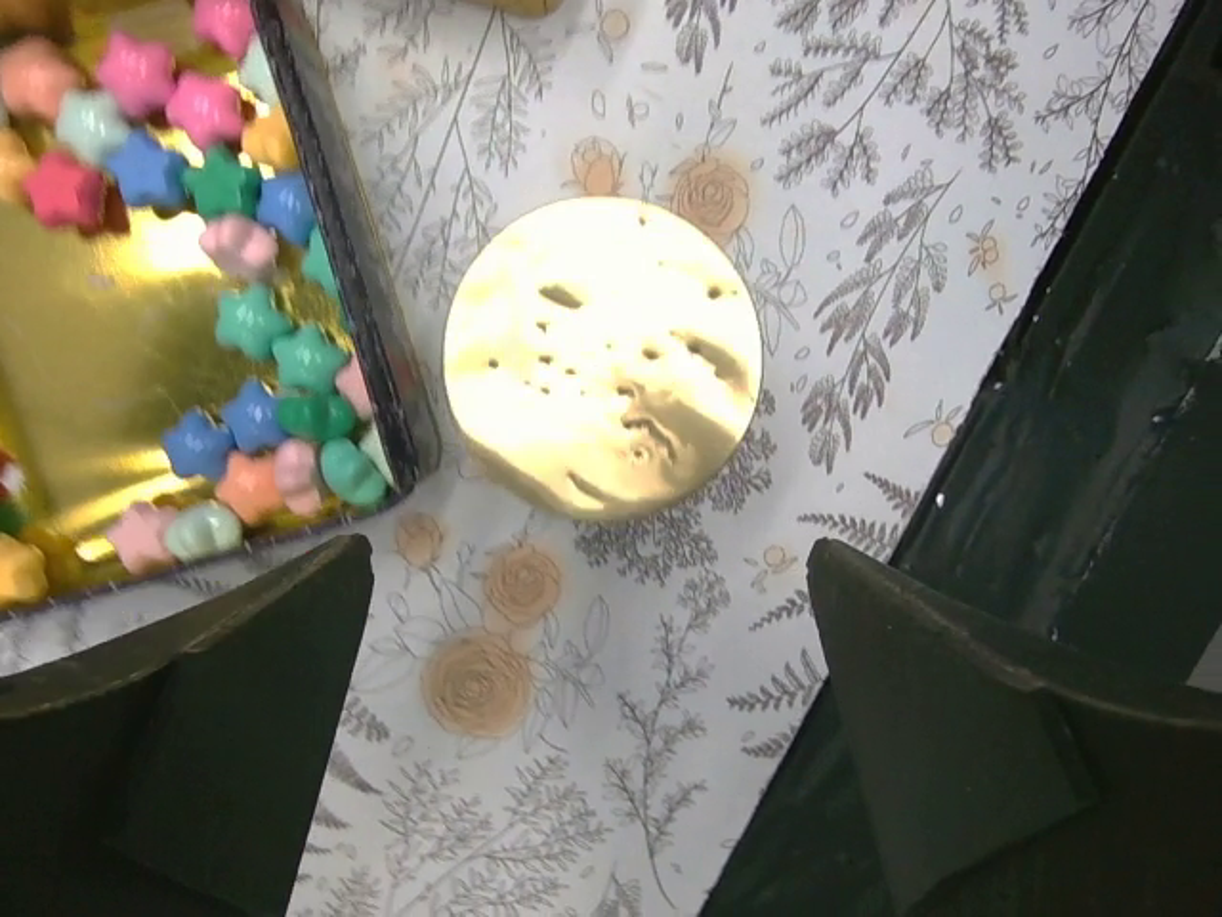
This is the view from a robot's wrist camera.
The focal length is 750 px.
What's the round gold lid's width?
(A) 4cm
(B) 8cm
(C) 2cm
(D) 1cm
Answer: B
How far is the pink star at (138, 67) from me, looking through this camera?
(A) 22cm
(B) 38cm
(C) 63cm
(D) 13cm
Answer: A
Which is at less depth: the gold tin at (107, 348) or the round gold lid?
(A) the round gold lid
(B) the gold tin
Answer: A
